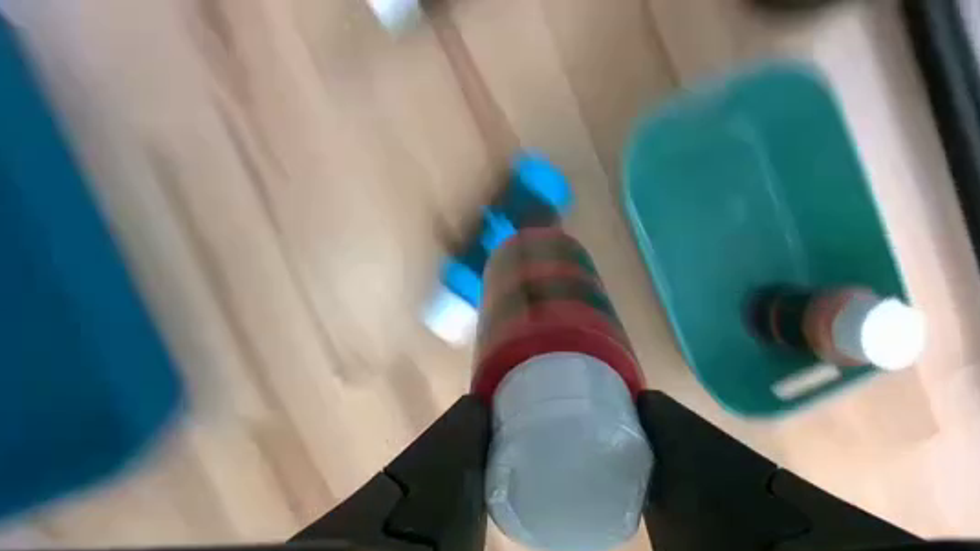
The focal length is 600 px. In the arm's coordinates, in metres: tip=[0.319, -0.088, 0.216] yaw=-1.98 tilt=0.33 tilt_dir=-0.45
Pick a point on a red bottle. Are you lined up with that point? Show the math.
Red bottle: pixel (554, 367)
Where the gripper would land: (575, 426)
Error right in the image: about -0.005 m
Error up in the image: about 0.012 m
Image right, in the arm's axes = (cos(yaw), sin(yaw)) = (cos(-1.98), sin(-1.98)) = (-0.398, -0.917)
Image up, in the arm's axes = (-sin(yaw), cos(yaw)) = (0.917, -0.398)
Move = error right * image right + error up * image up = -0.005 * (-0.398, -0.917) + 0.012 * (0.917, -0.398) = (0.013, 0.000) m
Target = tip + move = (0.319, -0.088) + (0.013, 0.000) = (0.332, -0.088) m
Length of the move = sqrt(0.013^2 + 0.000^2) = 0.013 m
Lined up (within 0.02 m)? 0.013 < 0.02, so yes
